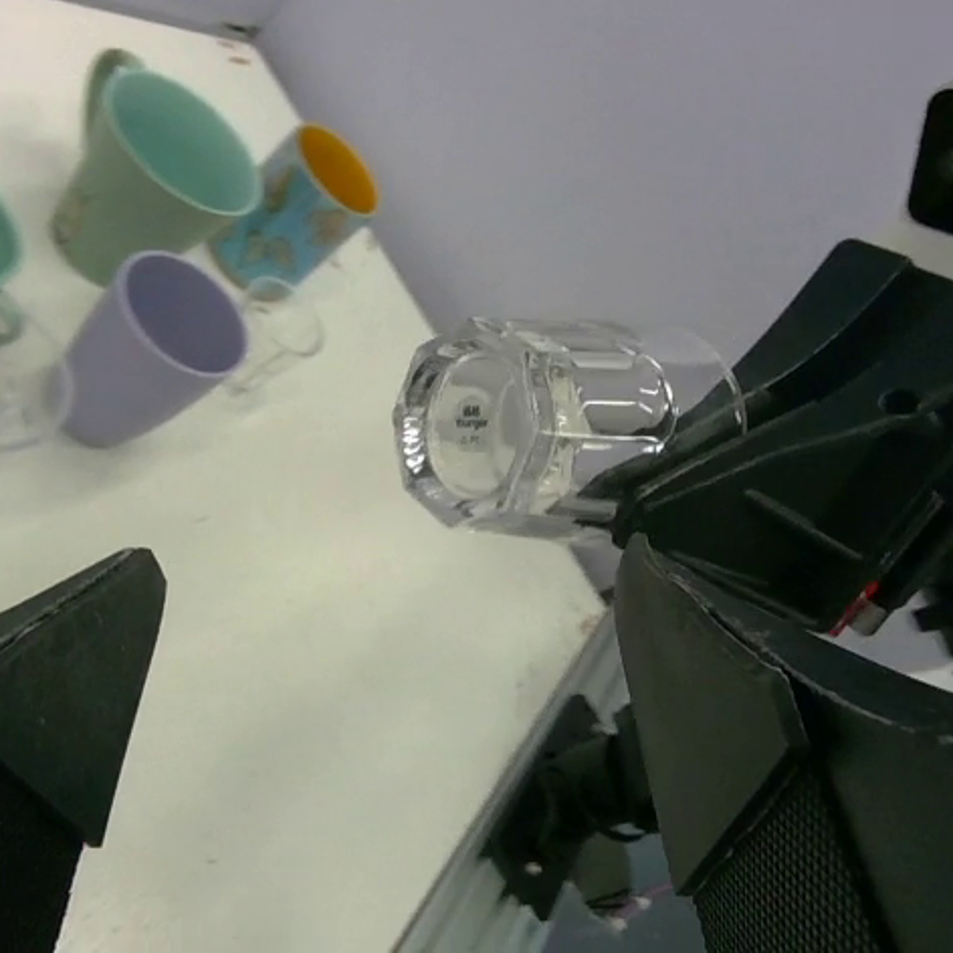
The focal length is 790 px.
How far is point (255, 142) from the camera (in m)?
0.741
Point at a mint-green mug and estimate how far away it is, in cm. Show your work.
Location: (160, 126)
Endpoints: (55, 212), (210, 109)
Size in pixels = √((210 − 55)² + (212 − 109)²) = 186 px
Actual size ≈ 11.9 cm
Distance = focal length × actual size / size in pixels = 790 × 11.9 / 186 = 50.5 cm
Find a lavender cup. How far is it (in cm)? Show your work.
Location: (170, 301)
Endpoints: (64, 430), (213, 281)
Size in pixels = √((213 − 64)² + (430 − 281)²) = 211 px
Actual size ≈ 11.9 cm
Distance = focal length × actual size / size in pixels = 790 × 11.9 / 211 = 44.6 cm
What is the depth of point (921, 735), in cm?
6.2
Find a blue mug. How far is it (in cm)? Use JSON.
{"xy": [303, 221], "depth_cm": 57.1}
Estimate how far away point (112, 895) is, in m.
0.358
